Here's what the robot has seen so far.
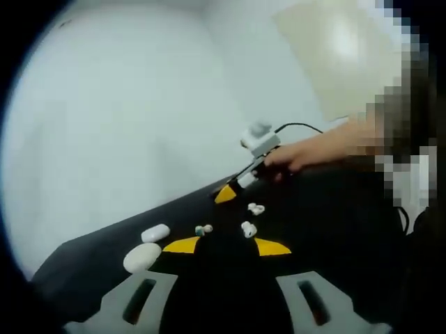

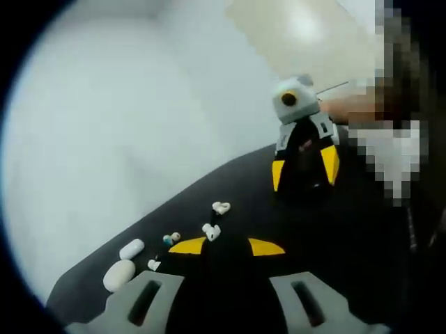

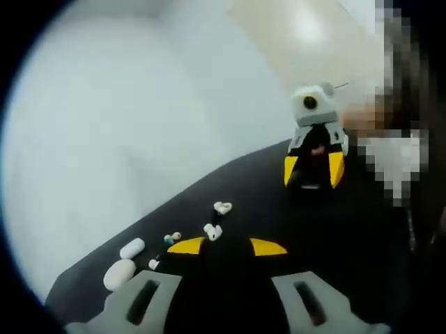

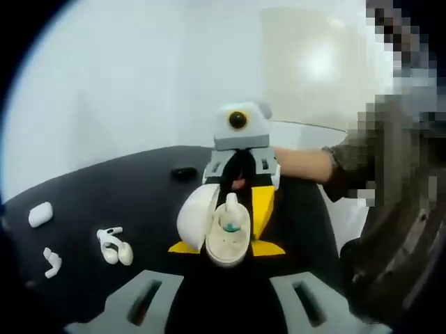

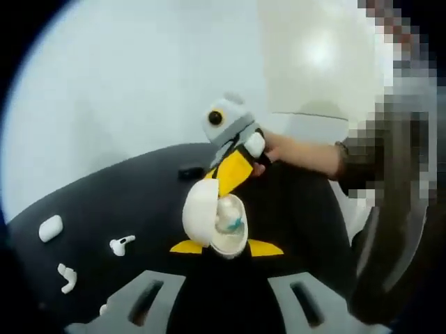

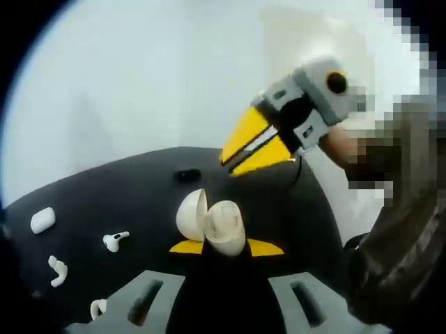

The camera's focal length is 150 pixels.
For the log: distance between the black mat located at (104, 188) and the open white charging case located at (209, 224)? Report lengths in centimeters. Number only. 27.5
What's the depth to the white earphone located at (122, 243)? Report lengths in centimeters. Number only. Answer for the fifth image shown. 10.0
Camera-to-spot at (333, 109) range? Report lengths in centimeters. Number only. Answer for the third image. 17.3
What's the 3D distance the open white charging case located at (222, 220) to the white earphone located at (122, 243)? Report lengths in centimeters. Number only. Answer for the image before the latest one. 10.1
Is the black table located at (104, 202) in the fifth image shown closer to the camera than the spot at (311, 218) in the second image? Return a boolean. false
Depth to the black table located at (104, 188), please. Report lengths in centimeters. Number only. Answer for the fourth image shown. 21.2
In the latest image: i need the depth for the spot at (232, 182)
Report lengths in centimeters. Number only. 28.2
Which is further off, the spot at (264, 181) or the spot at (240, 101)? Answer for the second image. spot at (240, 101)
